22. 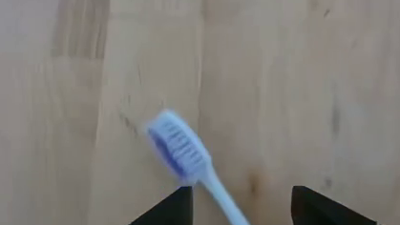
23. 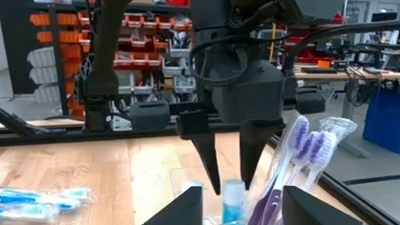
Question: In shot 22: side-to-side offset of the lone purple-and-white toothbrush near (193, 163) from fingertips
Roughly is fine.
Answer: left 19 millimetres

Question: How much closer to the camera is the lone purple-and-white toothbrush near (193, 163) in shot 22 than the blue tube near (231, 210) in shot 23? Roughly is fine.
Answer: 153 millimetres

